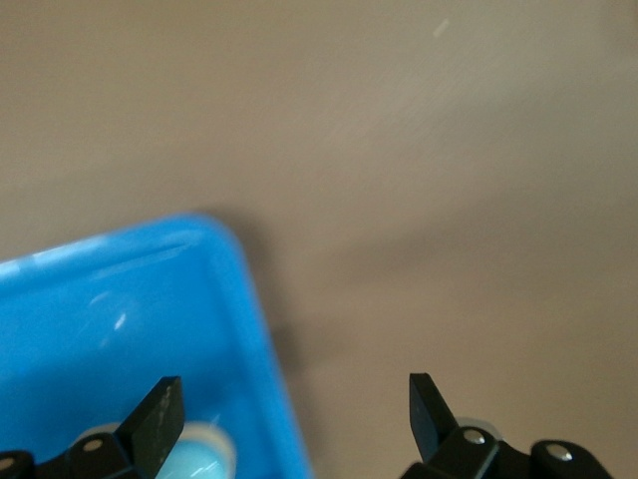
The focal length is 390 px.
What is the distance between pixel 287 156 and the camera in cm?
26.8

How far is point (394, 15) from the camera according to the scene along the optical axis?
0.263 m

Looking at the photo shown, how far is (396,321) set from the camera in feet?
0.972

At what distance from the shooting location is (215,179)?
0.264 metres

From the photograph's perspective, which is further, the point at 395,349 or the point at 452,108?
the point at 395,349

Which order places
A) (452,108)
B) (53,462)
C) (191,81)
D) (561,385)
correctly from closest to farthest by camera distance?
(53,462) → (191,81) → (452,108) → (561,385)

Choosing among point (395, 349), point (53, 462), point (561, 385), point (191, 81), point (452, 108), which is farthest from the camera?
point (561, 385)

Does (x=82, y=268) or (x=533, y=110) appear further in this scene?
(x=533, y=110)

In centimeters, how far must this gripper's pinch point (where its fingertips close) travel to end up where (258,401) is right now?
14.2

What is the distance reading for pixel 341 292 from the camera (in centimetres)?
28.7

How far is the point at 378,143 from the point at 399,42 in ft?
0.229

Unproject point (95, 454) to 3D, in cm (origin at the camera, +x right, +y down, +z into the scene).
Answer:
(-5.9, 5.5, 9.9)

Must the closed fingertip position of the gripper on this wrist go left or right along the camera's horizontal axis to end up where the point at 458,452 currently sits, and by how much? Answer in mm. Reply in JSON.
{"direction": "right", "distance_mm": 46}

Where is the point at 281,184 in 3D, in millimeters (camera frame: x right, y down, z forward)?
(-28, -40, 270)

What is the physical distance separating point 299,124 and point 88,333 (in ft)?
0.675

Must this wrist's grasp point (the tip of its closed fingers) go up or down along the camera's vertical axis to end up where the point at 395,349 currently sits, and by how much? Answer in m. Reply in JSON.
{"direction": "down", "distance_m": 0.025}

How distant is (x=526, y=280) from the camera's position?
304 millimetres

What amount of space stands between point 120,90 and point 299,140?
0.396ft

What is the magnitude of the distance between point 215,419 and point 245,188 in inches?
6.83

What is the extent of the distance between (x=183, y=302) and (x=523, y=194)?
264mm

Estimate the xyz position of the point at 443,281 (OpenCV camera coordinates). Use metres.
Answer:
(0.093, 0.031, 0.296)

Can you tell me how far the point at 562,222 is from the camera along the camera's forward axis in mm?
300

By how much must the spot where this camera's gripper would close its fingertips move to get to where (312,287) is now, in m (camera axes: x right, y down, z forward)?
(0.004, -0.025, 0.120)

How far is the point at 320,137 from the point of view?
0.269m

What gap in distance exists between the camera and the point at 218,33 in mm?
251

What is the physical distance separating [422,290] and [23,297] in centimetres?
27.8

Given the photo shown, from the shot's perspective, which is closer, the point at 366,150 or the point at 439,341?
the point at 366,150
